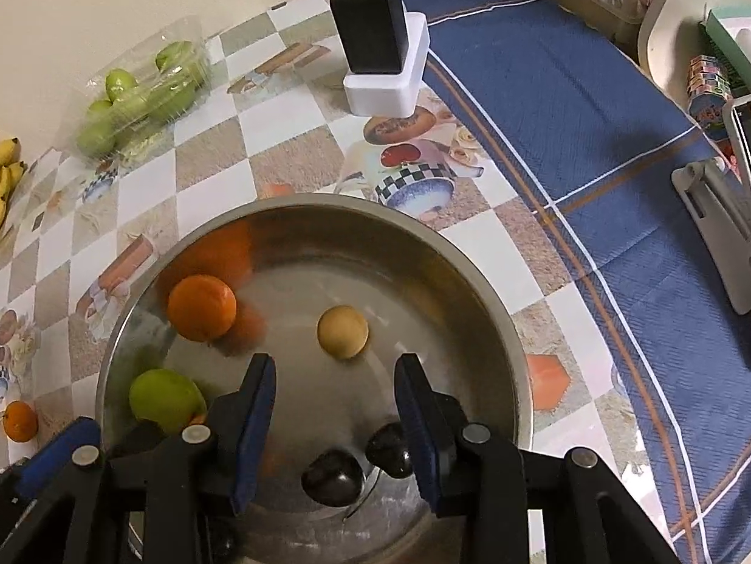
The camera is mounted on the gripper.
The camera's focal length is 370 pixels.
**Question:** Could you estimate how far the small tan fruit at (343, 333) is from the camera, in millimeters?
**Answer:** roughly 176mm

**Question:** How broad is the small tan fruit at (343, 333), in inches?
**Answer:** roughly 1.0in

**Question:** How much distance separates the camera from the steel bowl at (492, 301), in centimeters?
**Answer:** roughly 15.1cm

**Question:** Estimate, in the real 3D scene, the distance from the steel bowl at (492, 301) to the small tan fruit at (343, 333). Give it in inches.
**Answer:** roughly 2.8in

